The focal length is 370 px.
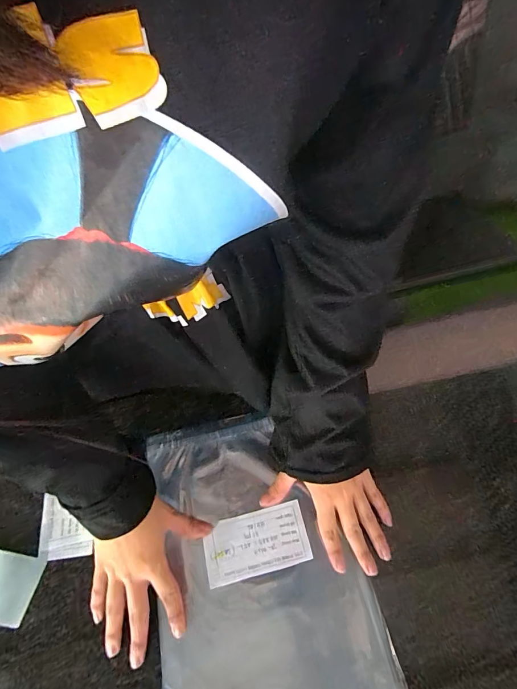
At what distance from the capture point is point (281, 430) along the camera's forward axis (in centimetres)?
37.8

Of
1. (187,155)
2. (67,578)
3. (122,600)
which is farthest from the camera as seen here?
(67,578)

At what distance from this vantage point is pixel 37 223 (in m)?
0.154

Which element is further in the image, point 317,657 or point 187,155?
point 317,657

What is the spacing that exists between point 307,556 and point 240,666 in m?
0.112

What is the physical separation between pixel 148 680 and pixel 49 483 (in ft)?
0.688

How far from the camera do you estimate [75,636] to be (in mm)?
360

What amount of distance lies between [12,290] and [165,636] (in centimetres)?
34.8

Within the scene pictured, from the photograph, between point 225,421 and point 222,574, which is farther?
point 225,421

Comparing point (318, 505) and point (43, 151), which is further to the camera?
point (318, 505)

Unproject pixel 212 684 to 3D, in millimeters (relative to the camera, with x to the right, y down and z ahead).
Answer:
(-41, 303, 334)

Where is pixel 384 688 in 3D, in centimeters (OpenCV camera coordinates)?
(10.8, 29.4, 31.9)

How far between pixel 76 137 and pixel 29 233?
0.150 ft

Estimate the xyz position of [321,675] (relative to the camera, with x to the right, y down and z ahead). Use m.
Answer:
(0.058, 0.300, 0.339)

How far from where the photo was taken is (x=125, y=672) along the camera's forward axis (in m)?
0.341

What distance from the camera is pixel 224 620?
368 mm

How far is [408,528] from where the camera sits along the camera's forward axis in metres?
0.382

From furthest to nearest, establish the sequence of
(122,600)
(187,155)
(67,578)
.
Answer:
(67,578)
(122,600)
(187,155)

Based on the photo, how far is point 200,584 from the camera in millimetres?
384

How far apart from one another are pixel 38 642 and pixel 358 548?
12.60 inches

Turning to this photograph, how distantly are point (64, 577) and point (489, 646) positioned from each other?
0.411 meters

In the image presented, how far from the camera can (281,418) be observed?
1.232ft

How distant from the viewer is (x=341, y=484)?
0.369m
